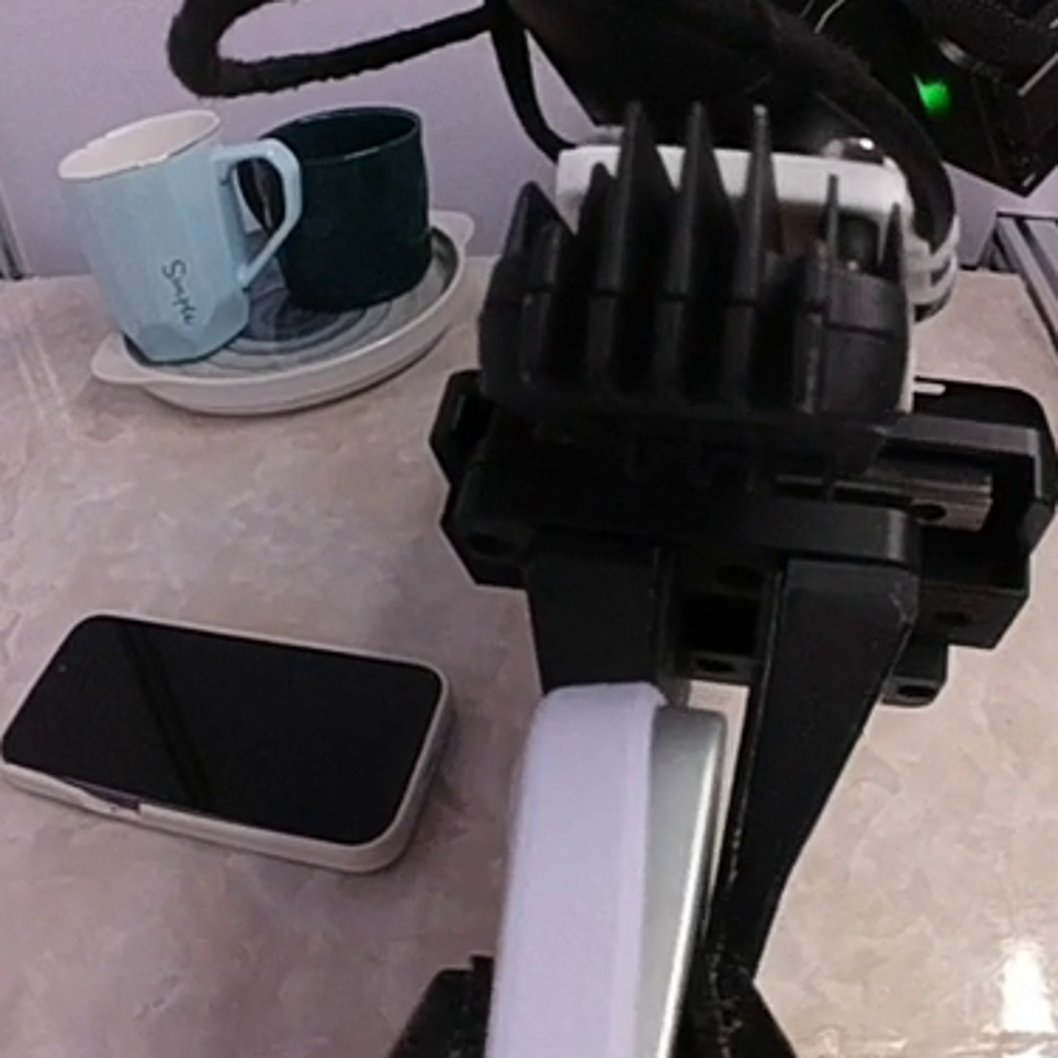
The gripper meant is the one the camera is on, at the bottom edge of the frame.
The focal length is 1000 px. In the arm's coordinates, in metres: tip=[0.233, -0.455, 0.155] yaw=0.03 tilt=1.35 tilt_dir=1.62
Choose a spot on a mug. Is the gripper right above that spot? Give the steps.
Mug: pixel (170, 246)
Spot straight below the gripper: (584, 1008)
Error right in the image ≈ -0.190 m
Error up in the image ≈ 0.368 m
Image right, in the arm's axes = (cos(yaw), sin(yaw)) = (cos(0.03), sin(0.03)) = (1.000, 0.030)
Image up, in the arm's axes = (-sin(yaw), cos(yaw)) = (-0.030, 1.000)
Move = error right × image right + error up × image up = -0.190 × (1.000, 0.030) + 0.368 × (-0.030, 1.000) = (-0.201, 0.362) m
Target = tip + move = (0.233, -0.455) + (-0.201, 0.362) = (0.032, -0.093) m
Distance to move = √((-0.201)² + 0.362²) = 0.414 m
Lined up (within 0.02 m)? 0.414 ≥ 0.02, so no
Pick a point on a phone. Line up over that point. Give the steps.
Phone: pixel (283, 751)
Spot straight below the gripper: (584, 1008)
Error right in the image ≈ -0.099 m
Error up in the image ≈ 0.138 m
Image right, in the arm's axes = (cos(yaw), sin(yaw)) = (cos(0.03), sin(0.03)) = (1.000, 0.030)
Image up, in the arm's axes = (-sin(yaw), cos(yaw)) = (-0.030, 1.000)
Move = error right × image right + error up × image up = -0.099 × (1.000, 0.030) + 0.138 × (-0.030, 1.000) = (-0.103, 0.135) m
Target = tip + move = (0.233, -0.455) + (-0.103, 0.135) = (0.130, -0.320) m
Distance to move = √((-0.103)² + 0.135²) = 0.170 m
Lined up to begin with (within 0.02 m)? 0.170 ≥ 0.02, so no
